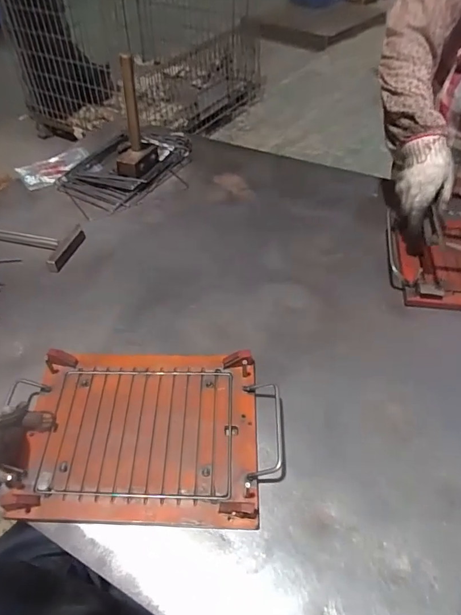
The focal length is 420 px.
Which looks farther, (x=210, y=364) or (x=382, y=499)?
(x=210, y=364)

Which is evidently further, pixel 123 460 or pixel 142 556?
pixel 123 460

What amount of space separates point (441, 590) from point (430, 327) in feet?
1.239

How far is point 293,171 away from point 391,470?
737 millimetres

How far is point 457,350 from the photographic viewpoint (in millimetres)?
636

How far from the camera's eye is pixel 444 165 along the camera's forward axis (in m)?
0.743

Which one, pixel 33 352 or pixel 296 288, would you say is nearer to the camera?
pixel 33 352

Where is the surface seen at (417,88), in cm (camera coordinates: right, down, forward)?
(30.9, -35.8, 80.5)

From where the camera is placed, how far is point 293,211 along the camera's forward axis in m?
0.922

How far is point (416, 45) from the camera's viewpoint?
79.7 cm

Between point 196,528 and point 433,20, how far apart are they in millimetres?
873

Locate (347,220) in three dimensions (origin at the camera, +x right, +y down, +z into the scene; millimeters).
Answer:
(228, -164, 899)

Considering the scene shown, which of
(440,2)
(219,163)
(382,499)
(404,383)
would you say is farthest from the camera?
(219,163)

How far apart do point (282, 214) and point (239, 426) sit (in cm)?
51.5

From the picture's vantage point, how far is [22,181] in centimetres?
102.8

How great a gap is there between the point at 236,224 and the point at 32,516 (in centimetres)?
65.6

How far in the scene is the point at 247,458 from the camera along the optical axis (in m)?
0.510

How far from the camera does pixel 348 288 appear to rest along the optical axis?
768 mm

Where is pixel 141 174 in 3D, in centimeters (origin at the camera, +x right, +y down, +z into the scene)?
(-20.4, -28.9, 98.7)

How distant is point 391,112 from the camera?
0.809 m

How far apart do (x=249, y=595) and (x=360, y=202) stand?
780 mm

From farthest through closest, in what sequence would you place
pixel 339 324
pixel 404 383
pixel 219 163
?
1. pixel 219 163
2. pixel 339 324
3. pixel 404 383

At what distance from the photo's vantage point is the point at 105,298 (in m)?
0.711
